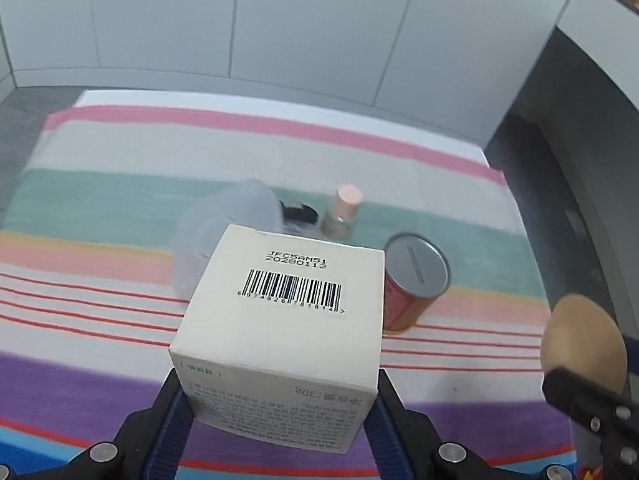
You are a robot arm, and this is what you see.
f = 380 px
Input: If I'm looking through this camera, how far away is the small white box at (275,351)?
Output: Close to 0.088 m.
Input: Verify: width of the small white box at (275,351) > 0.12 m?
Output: no
